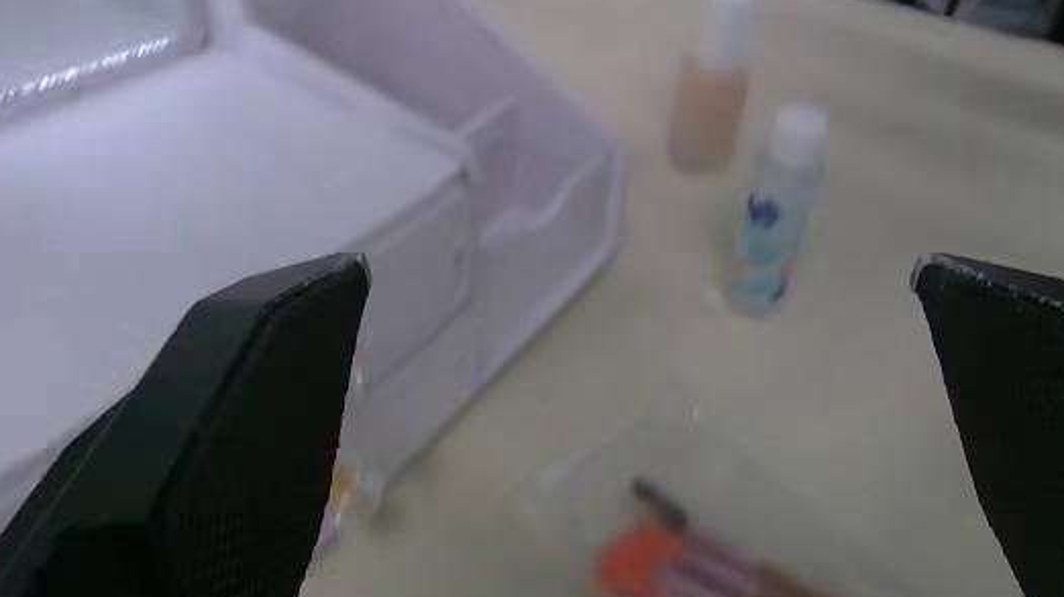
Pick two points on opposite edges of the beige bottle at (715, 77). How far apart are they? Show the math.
Physical size ≈ 3.9 cm
Edges: (681, 70), (747, 84)
Size in the image = √((747 - 681)² + (84 - 70)²) = 67 px
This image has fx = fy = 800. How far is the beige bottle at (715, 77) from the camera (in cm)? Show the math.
Depth = focal length · physical size / size in the image = 800 · 3.9 / 67 = 46.6 cm
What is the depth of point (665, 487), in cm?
32.6
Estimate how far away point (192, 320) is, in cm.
7.3
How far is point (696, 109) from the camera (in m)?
0.48
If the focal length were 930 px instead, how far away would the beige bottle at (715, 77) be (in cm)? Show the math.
Depth = focal length · physical size / size in the image = 930 · 3.9 / 67 = 54.1 cm
